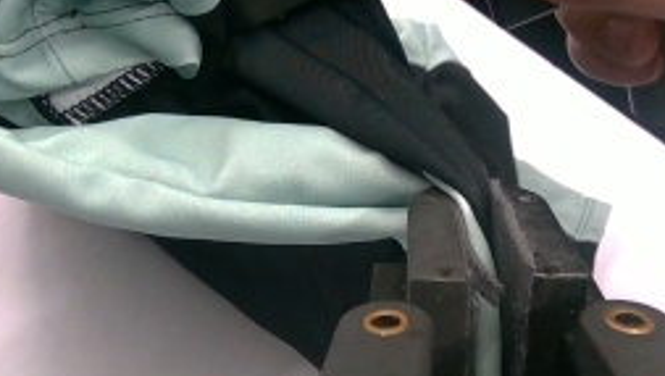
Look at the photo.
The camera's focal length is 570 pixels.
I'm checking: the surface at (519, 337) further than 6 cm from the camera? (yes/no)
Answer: yes
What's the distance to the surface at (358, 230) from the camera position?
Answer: approx. 11.6 cm
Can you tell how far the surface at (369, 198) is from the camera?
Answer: approx. 11.9 cm
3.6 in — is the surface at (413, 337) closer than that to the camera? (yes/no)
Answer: yes
